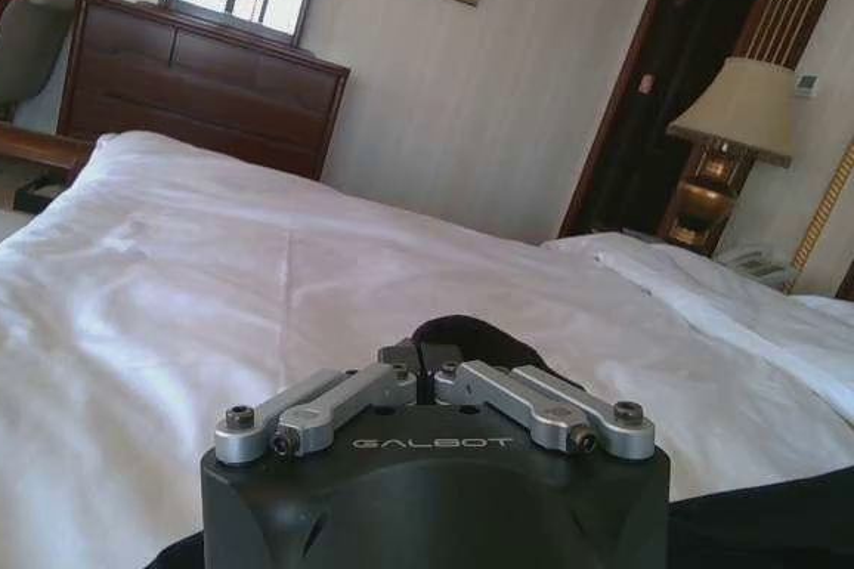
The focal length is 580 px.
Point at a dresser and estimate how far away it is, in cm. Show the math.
Position in the image: (155, 70)
Endpoints: (70, 61), (333, 124)
Size in pixels = sqrt((333 - 70)^2 + (124 - 61)^2) = 270 px
Physical size: about 112.7 cm
Distance from the camera = focal length * physical size / size in pixels = 580 * 112.7 / 270 = 242.1 cm
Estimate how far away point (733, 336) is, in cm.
100.6
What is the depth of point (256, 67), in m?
2.530
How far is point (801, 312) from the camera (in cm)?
118.9
